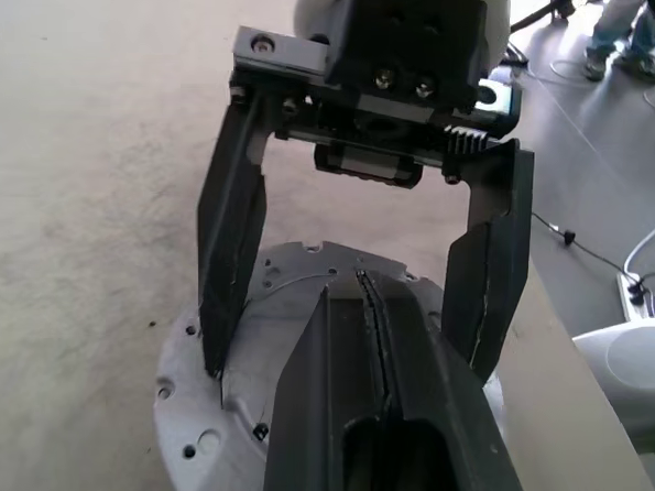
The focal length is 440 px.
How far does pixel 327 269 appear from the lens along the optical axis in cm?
13.4

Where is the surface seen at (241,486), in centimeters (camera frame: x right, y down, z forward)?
(-1.9, 5.3, 9.3)

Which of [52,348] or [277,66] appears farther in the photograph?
[52,348]

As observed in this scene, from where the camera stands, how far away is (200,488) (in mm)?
92

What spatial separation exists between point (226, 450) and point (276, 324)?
0.034 meters

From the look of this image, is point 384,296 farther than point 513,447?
No

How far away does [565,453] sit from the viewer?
141 millimetres

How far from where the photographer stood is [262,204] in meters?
0.126

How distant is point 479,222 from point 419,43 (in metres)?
0.053

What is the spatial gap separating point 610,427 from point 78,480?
0.171 meters

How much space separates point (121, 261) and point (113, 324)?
0.099 feet

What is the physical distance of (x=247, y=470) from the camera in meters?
0.095

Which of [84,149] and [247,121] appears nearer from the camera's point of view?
[247,121]

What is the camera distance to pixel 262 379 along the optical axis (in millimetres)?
106

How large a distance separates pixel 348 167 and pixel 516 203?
0.054 meters

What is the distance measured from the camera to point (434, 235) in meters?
0.206

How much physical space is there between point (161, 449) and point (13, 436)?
6.5 cm

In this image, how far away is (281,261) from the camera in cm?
13.6

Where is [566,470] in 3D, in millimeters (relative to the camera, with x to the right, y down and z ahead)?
(76, 72, 137)

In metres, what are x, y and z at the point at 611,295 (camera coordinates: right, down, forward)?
(0.755, 0.134, 1.151)

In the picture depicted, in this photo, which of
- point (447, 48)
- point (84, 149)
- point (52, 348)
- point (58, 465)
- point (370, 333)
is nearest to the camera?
point (370, 333)

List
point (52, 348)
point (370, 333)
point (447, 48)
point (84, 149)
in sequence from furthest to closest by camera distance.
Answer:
point (84, 149)
point (52, 348)
point (447, 48)
point (370, 333)

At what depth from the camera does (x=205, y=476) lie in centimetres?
9.4
